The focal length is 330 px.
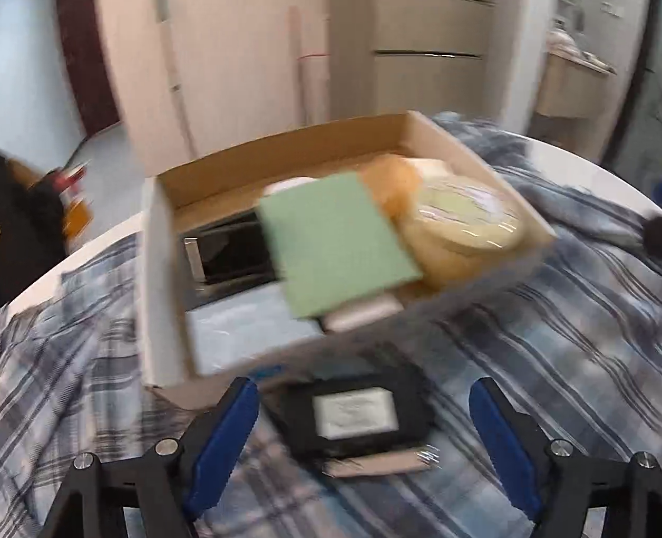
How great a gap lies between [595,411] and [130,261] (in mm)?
344

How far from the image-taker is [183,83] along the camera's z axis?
1.109m

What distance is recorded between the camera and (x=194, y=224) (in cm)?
24.3

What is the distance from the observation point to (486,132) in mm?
305

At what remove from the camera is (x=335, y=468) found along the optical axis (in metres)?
0.127

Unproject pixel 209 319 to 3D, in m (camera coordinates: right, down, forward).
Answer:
(-0.066, 0.026, 0.164)

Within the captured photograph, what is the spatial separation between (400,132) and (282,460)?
28.6 centimetres

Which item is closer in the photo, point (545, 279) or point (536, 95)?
point (545, 279)

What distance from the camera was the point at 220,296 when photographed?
0.174 m

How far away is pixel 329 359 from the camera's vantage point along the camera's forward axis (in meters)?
0.156

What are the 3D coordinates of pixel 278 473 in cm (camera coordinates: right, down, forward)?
(-2.7, 9.4, 12.8)

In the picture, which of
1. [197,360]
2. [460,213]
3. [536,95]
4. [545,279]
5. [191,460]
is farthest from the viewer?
[536,95]

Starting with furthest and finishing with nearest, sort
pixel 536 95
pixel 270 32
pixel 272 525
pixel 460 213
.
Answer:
pixel 536 95, pixel 270 32, pixel 460 213, pixel 272 525

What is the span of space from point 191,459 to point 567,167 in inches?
18.51

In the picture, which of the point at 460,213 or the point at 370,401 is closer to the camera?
the point at 370,401

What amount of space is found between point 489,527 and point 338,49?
1.485 metres

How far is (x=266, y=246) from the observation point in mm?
179

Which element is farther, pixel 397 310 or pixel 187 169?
pixel 187 169

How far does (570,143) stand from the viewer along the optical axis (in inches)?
76.93

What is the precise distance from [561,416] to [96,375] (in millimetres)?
279

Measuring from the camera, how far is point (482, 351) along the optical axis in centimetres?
16.6

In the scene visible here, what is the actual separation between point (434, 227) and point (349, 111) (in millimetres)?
1283

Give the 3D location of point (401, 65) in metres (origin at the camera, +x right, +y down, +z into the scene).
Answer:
(0.228, -0.724, 0.963)
